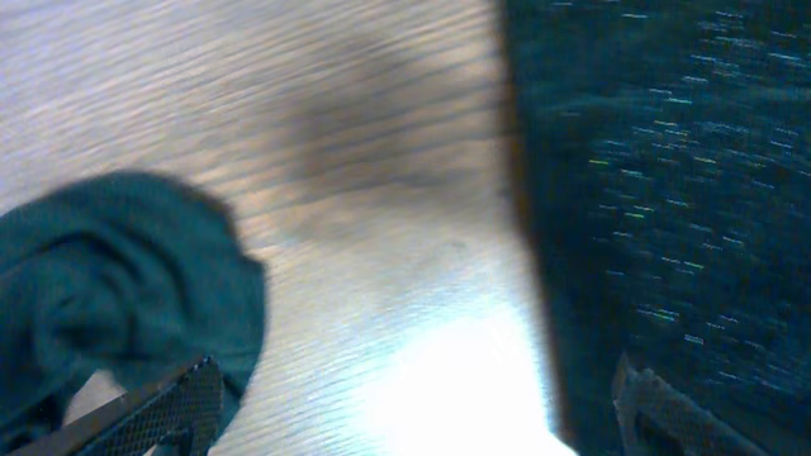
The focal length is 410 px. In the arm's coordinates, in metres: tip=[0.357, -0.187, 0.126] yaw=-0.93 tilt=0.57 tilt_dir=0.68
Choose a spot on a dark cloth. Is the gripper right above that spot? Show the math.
Dark cloth: at (133, 283)
Spot straight below the gripper: (412, 316)
Gap right in the image ≈ -0.148 m
Gap up in the image ≈ 0.017 m
Image right, in the arm's axes = (cos(yaw), sin(yaw)) = (cos(-0.93), sin(-0.93)) = (0.598, -0.802)
Image up, in the arm's axes = (-sin(yaw), cos(yaw)) = (0.802, 0.598)
Move = gap right × image right + gap up × image up = -0.148 × (0.598, -0.802) + 0.017 × (0.802, 0.598) = (-0.075, 0.129) m
Target = tip + move = (0.357, -0.187) + (-0.075, 0.129) = (0.282, -0.058) m
Length of the move = √((-0.075)² + 0.129²) = 0.149 m
Lined up (within 0.02 m)? 0.149 ≥ 0.02, so no
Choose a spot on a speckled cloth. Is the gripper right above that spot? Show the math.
Speckled cloth: at (663, 82)
Spot straight below the gripper: (412, 316)
Gap right in the image ≈ 0.142 m
Gap up in the image ≈ 0.132 m
Image right, in the arm's axes = (cos(yaw), sin(yaw)) = (cos(-0.93), sin(-0.93)) = (0.598, -0.802)
Image up, in the arm's axes = (-sin(yaw), cos(yaw)) = (0.802, 0.598)
Move = gap right × image right + gap up × image up = 0.142 × (0.598, -0.802) + 0.132 × (0.802, 0.598) = (0.191, -0.035) m
Target = tip + move = (0.357, -0.187) + (0.191, -0.035) = (0.548, -0.222) m
Length of the move = √(0.191² + (-0.035)²) = 0.194 m
Lined up (within 0.02 m)? 0.194 ≥ 0.02, so no
